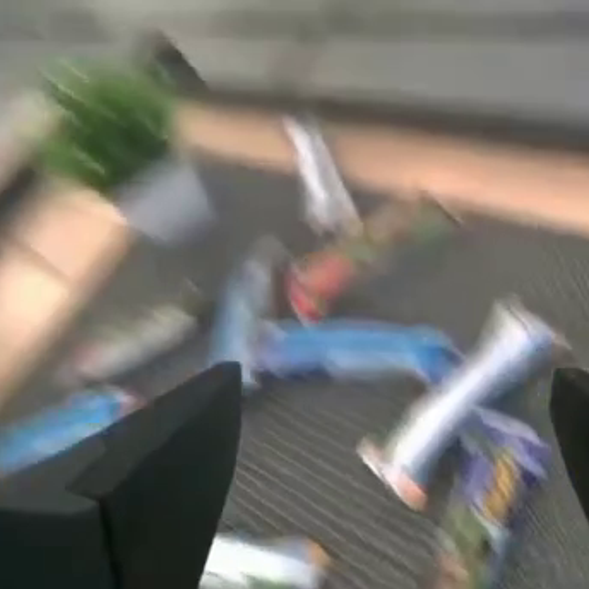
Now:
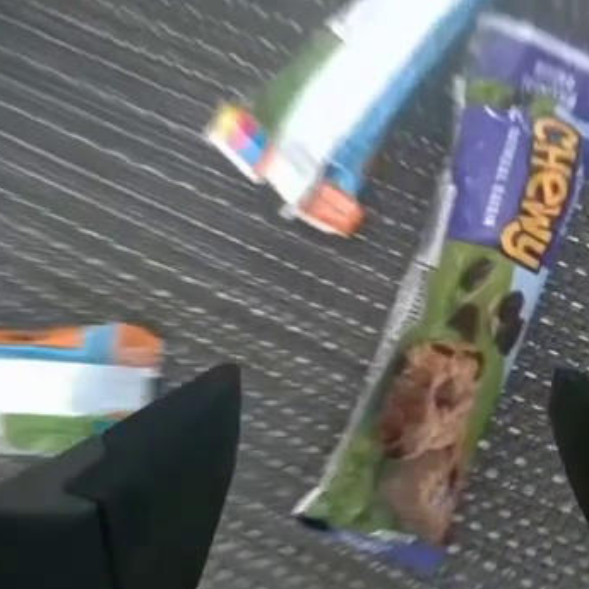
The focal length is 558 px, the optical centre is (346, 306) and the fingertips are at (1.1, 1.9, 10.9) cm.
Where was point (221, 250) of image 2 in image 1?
[359, 510]
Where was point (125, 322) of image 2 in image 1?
[310, 543]
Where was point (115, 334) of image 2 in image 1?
[304, 548]
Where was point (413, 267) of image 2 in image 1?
[446, 524]
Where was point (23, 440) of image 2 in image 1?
out of view
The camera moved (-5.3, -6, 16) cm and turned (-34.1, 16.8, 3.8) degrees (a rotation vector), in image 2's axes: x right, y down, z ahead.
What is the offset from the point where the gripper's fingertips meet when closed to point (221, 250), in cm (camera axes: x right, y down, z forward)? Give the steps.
Match in image 1: (359, 510)
Lens distortion: small
Corrected for the turn = (359, 510) rotated by (34.1, -16.8, -3.8) degrees = (191, 170)
Shift in y = 170 − 250 = -80 px
Pixels from centre = 170 − 306 = -136 px
Depth = (focal length × move down − pixels from centre × move ahead) ÷ shift = (558 × (-6) − (-136) × 16) ÷ (-80) = (-3348 − (-2176)) ÷ (-80) = -1172 ÷ (-80) = 14.7 cm
Right of the camera = (x − centre x) × depth ÷ focal length = (221 − 346) × 14.7 ÷ 558 = -3.3 cm
Down from the camera = (y − centre y) × depth ÷ focal length = (250 − 306) × 14.7 ÷ 558 = -1.5 cm
Offset = (right, down, depth) − fingertips = (-3.3, -1.5, 14.7) − (1.1, 1.9, 10.9) = (-4.4, -3.4, 3.8) cm
Would the fingertips close on that exact spot? no
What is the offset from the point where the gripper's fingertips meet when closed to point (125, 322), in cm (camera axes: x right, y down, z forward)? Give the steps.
Match in image 1: (310, 543)
Lens distortion: small
Corrected for the turn = (310, 543) rotated by (34.1, -16.8, -3.8) degrees = (146, 206)
Shift in y = 206 − 322 = -116 px
Pixels from centre = 206 − 306 = -100 px
Depth = (focal length × move down − pixels from centre × move ahead) ÷ shift = (558 × (-6) − (-100) × 16) ÷ (-116) = (-3348 − (-1600)) ÷ (-116) = -1748 ÷ (-116) = 15.1 cm
Right of the camera = (x − centre x) × depth ÷ focal length = (125 − 346) × 15.1 ÷ 558 = -6.0 cm
Down from the camera = (y − centre y) × depth ÷ focal length = (322 − 306) × 15.1 ÷ 558 = 0.4 cm
Offset = (right, down, depth) − fingertips = (-6.0, 0.4, 15.1) − (1.1, 1.9, 10.9) = (-7.1, -1.5, 4.2) cm
Would the fingertips close on that exact spot? no
